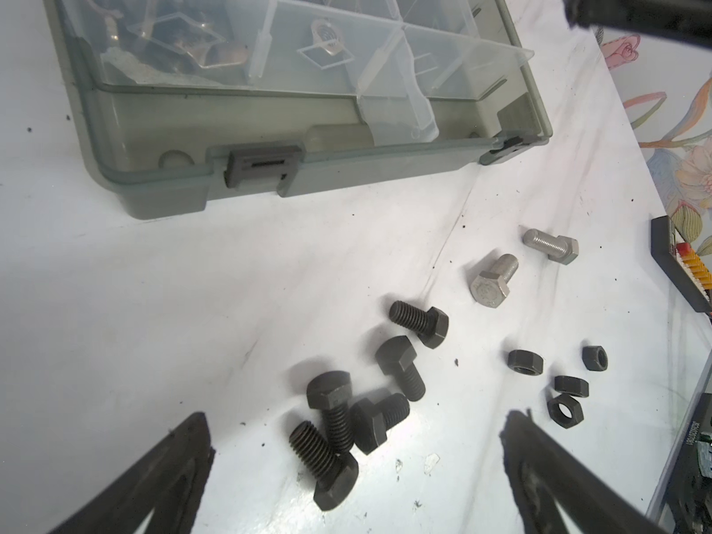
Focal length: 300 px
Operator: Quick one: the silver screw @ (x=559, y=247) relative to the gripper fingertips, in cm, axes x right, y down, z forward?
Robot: (18.8, -6.1, 18.3)
